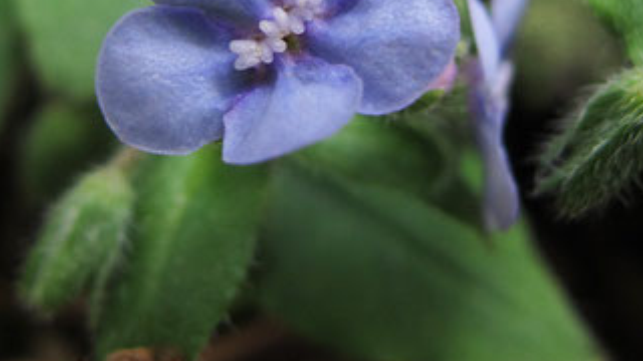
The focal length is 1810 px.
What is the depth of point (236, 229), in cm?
6.7
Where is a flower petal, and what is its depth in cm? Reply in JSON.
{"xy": [392, 41], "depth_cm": 5.9}
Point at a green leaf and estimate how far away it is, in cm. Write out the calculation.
Location: (412, 283)
Endpoints: (268, 227), (601, 359)
Size in the image = √((601 - 268)² + (359 - 227)²) = 358 px
Physical size ≈ 1.5 cm
Distance = focal length · physical size / size in the image = 1810 · 1.5 / 358 = 7.6 cm
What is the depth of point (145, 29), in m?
0.059
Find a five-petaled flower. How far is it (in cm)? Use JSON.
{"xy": [274, 17], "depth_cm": 6.2}
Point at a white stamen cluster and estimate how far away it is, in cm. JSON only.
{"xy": [280, 27], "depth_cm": 6.2}
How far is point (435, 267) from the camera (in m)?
0.078
